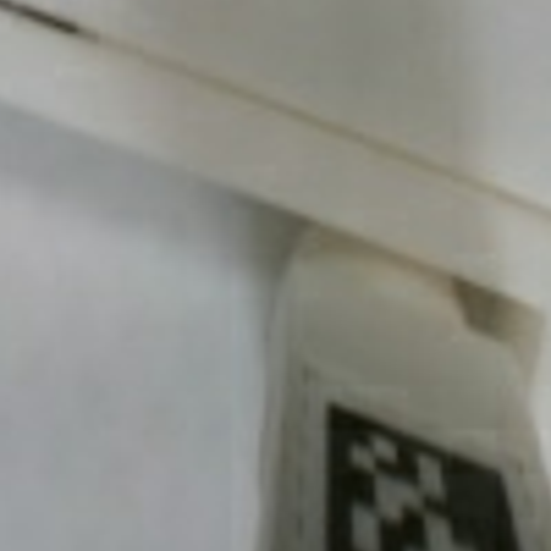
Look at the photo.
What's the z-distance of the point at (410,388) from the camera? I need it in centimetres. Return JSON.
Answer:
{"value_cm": 10.2}
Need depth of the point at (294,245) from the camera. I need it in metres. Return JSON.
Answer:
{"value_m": 0.144}
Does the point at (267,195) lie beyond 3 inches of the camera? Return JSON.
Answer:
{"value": true}
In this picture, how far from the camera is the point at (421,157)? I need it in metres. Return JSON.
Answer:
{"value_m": 0.115}
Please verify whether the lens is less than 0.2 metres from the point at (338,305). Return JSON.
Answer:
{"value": true}
